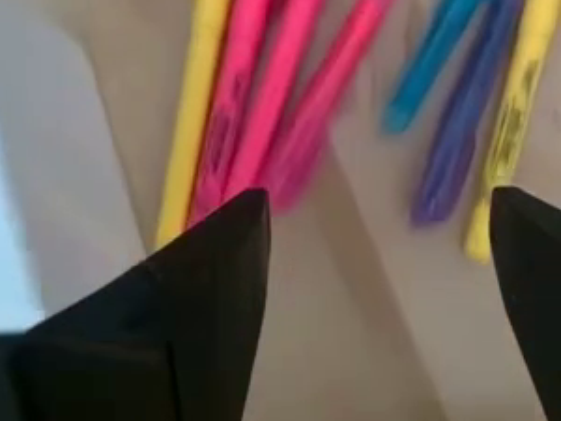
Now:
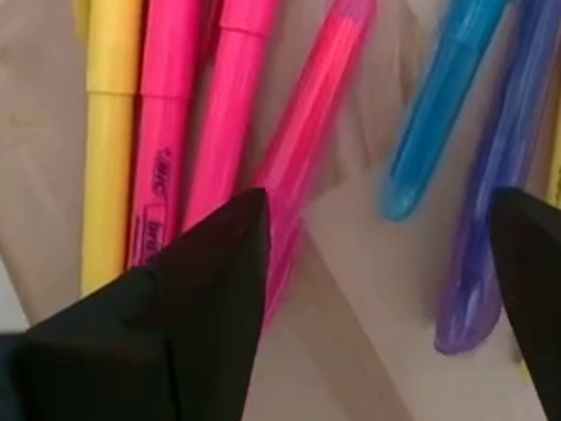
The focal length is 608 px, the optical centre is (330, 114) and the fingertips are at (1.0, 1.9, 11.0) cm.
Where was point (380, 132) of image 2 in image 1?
[387, 76]
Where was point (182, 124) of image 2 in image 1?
[254, 55]
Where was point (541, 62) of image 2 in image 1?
[499, 41]
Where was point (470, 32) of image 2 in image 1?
[455, 15]
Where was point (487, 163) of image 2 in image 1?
[457, 102]
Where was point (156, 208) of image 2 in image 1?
[229, 112]
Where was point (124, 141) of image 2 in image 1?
[212, 62]
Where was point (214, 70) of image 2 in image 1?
[280, 20]
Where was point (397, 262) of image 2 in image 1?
[388, 166]
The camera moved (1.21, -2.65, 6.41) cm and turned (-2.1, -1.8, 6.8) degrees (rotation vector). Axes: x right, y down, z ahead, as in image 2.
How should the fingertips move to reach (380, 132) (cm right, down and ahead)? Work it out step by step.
In image 1: (387, 76)
Lens distortion: small
With the camera's turn undone = (387, 76) rotated by (2.1, 1.8, -6.8) degrees = (400, 46)
Parallax in y = 46 − 132 = -86 px
Pixels from centre = 46 − 114 = -68 px
Depth = (focal length × move down − pixels from centre × move ahead) / parallax = (608 × (-2.65) − (-68) × 6.41) / (-86) = (-1611.2 − (-435.88)) / (-86) = -1175.32 / (-86) = 13.7 cm
Right of the camera = (x − centre x) × depth / focal length = (380 − 330) × 13.7 / 608 = 1.1 cm
Down from the camera = (y − centre y) × depth / focal length = (132 − 114) × 13.7 / 608 = 0.4 cm
Offset = (right, down, depth) − fingertips = (1.1, 0.4, 13.7) − (1.0, 1.9, 11.0) = (0.1, -1.5, 2.7) cm
Between the fingers? no
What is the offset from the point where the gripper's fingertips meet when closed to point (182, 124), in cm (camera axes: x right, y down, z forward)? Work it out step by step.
In image 1: (254, 55)
Lens distortion: small
With the camera's turn undone = (254, 55) rotated by (2.1, 1.8, -6.8) degrees = (265, 41)
Parallax in x = 265 − 182 = 83 px
Pixels from centre = 265 − 330 = -65 px
Depth = (focal length × move right − pixels from centre × move ahead) / parallax = (608 × 1.21 − (-65) × 6.41) / 83 = (735.68 − (-416.65)) / 83 = 1152.33 / 83 = 13.9 cm
Right of the camera = (x − centre x) × depth / focal length = (182 − 330) × 13.9 / 608 = -3.4 cm
Down from the camera = (y − centre y) × depth / focal length = (124 − 114) × 13.9 / 608 = 0.2 cm
Offset = (right, down, depth) − fingertips = (-3.4, 0.2, 13.9) − (1.0, 1.9, 11.0) = (-4.4, -1.7, 2.9) cm
Between the fingers? no
